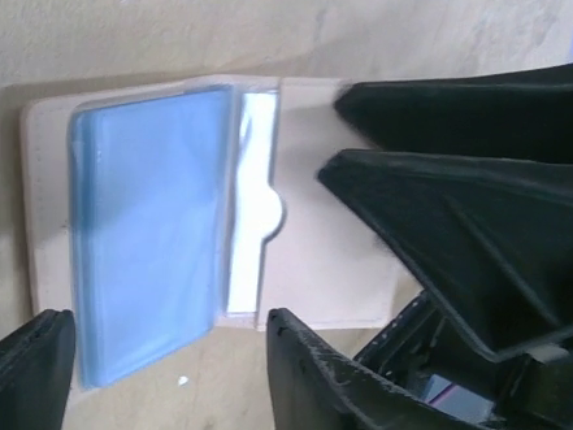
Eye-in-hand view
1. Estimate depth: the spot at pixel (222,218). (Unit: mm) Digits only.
203
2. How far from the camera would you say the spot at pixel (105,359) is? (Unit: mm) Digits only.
178
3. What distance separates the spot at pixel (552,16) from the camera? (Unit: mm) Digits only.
504
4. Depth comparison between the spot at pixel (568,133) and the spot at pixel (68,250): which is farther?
spot at pixel (568,133)
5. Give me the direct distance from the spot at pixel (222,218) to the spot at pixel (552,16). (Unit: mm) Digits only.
419
